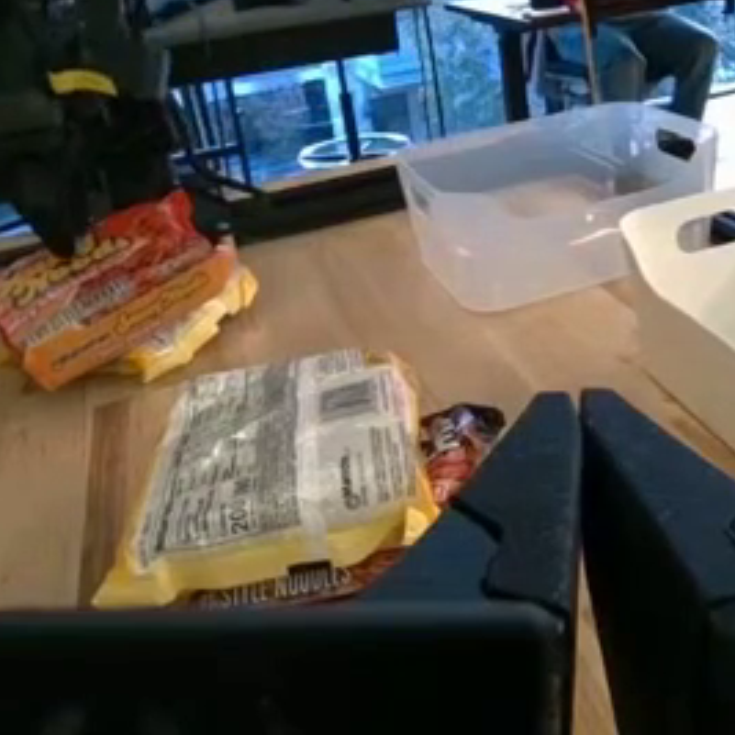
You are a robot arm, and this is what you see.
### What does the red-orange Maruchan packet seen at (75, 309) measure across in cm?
About 7.1 cm.

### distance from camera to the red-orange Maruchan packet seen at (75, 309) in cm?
About 51.7 cm.

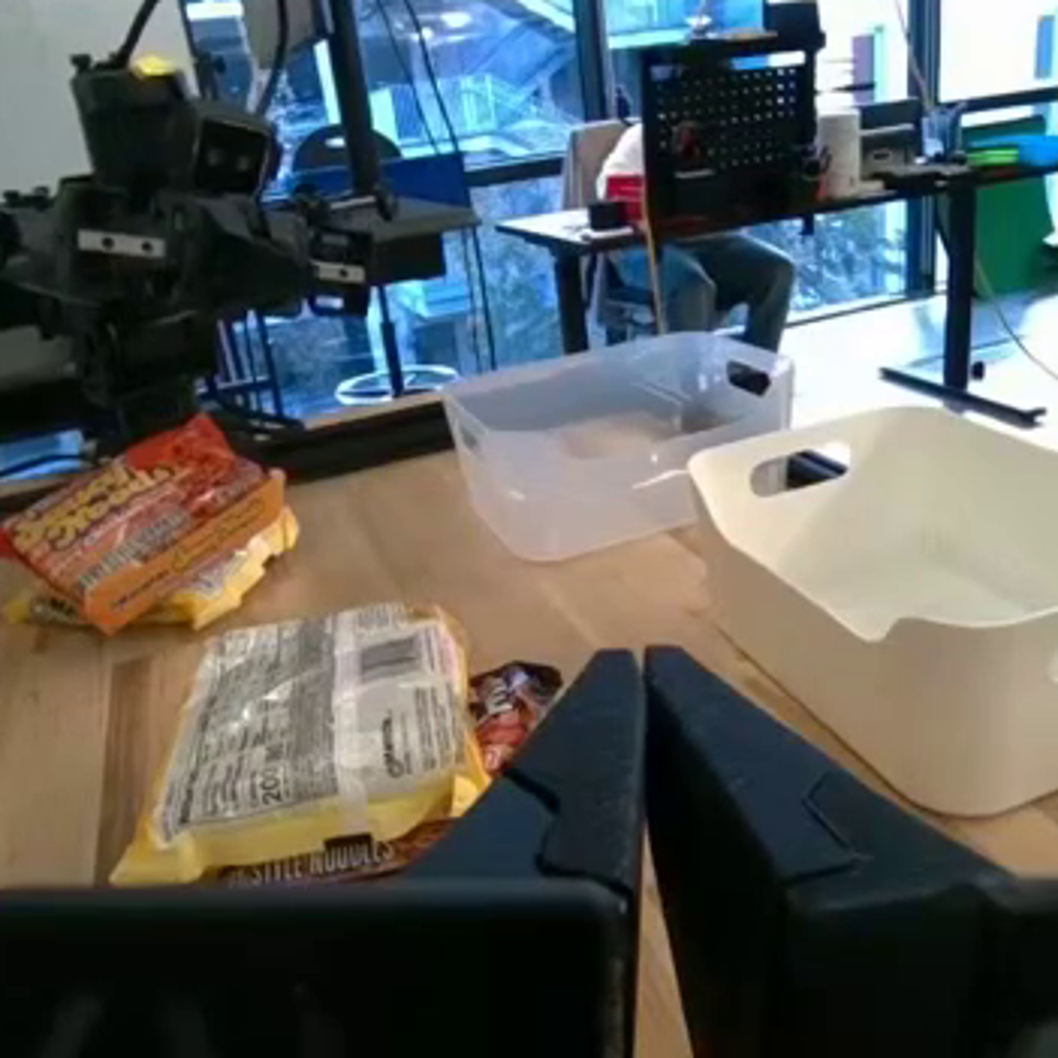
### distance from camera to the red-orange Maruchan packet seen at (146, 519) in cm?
About 53.8 cm.

